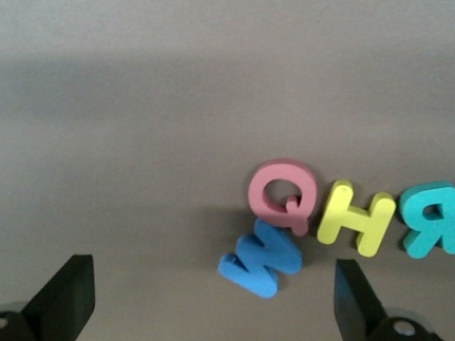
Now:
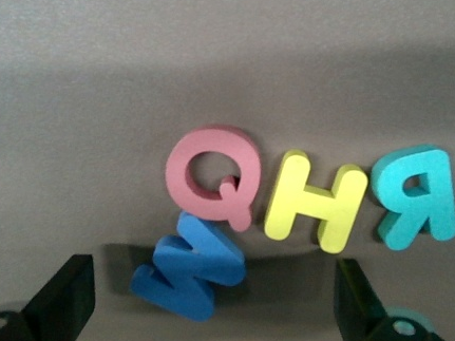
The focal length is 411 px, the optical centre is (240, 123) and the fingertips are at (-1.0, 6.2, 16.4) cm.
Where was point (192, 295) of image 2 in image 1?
[262, 278]
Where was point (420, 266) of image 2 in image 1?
[434, 272]
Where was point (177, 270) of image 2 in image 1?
[252, 260]
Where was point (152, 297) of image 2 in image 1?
[232, 276]
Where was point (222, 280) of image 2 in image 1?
[285, 269]
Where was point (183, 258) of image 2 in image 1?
[256, 251]
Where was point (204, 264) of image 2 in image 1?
[271, 257]
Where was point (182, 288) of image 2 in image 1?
[254, 273]
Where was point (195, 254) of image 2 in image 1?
[266, 250]
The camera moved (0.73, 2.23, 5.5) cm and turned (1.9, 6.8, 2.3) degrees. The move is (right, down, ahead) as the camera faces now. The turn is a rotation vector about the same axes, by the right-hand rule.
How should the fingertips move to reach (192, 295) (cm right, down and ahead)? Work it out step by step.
Match in image 1: (262, 278)
Lens distortion: small
Corrected for the turn = (262, 278) rotated by (-1.9, -6.8, -2.3) degrees = (220, 294)
Shift in x = 220 - 192 = 28 px
Pixels from centre = 220 - 240 = -20 px
Depth = (focal length * move right - pixels from centre * move ahead) / shift = (411 * 0.73 - (-20) * 5.5) / 28 = (300.03 - (-110)) / 28 = 410.03 / 28 = 14.6 cm
Right of the camera = (x - centre x) * depth / focal length = (192 - 240) * 14.6 / 411 = -1.7 cm
Down from the camera = (y - centre y) * depth / focal length = (295 - 123) * 14.6 / 411 = 6.1 cm
Offset = (right, down, depth) - fingertips = (-1.7, 6.1, 14.6) - (-1.0, 6.2, 16.4) = (-0.7, -0.1, -1.8) cm
Would closing now pinch that exact spot? yes
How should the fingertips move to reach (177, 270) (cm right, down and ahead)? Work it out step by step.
Match in image 1: (252, 260)
Lens distortion: small
Corrected for the turn = (252, 260) rotated by (-1.9, -6.8, -2.3) degrees = (209, 276)
Shift in x = 209 - 177 = 32 px
Pixels from centre = 209 - 240 = -31 px
Depth = (focal length * move right - pixels from centre * move ahead) / shift = (411 * 0.73 - (-31) * 5.5) / 32 = (300.03 - (-170.5)) / 32 = 470.53 / 32 = 14.7 cm
Right of the camera = (x - centre x) * depth / focal length = (177 - 240) * 14.7 / 411 = -2.3 cm
Down from the camera = (y - centre y) * depth / focal length = (270 - 123) * 14.7 / 411 = 5.3 cm
Offset = (right, down, depth) - fingertips = (-2.3, 5.3, 14.7) - (-1.0, 6.2, 16.4) = (-1.3, -0.9, -1.7) cm
Would closing now pinch that exact spot? maybe
